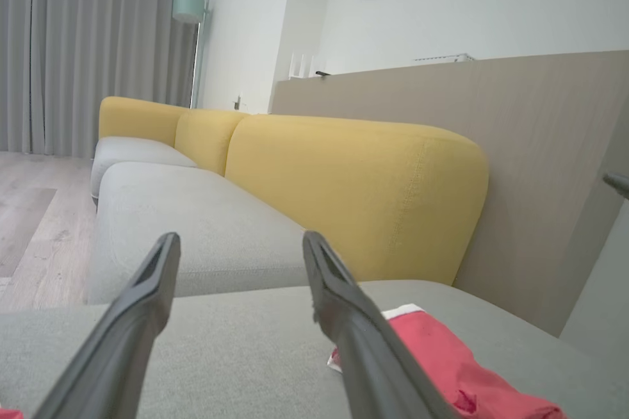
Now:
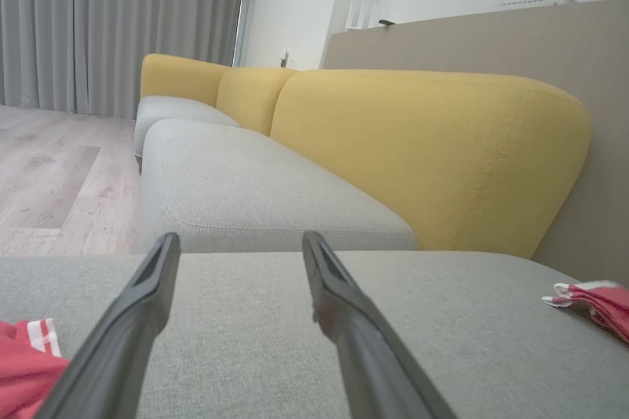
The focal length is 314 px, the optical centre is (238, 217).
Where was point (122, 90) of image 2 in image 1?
[80, 130]
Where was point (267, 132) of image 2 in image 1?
[222, 172]
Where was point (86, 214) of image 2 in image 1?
[40, 260]
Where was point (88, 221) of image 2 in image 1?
[41, 268]
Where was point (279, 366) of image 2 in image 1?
[194, 401]
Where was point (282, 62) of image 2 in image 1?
[235, 105]
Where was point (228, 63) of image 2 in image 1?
[186, 104]
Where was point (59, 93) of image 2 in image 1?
[14, 134]
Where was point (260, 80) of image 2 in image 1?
[213, 123]
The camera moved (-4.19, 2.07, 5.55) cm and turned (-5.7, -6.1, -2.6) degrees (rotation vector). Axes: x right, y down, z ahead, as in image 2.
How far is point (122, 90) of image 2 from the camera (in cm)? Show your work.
In image 1: (80, 130)
Lens distortion: small
With the camera's turn undone = (80, 130) rotated by (5.7, 6.1, 2.6) degrees = (120, 94)
Parallax in y = 94 - 90 = 4 px, too small to triangulate
Depth ≈ 310.0 cm
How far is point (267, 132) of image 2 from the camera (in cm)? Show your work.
In image 1: (222, 172)
Lens distortion: small
With the camera's turn undone = (222, 172) rotated by (5.7, 6.1, 2.6) degrees = (258, 140)
Parallax in x = 258 - 267 = -9 px, too small to triangulate
Depth ≈ 162.9 cm
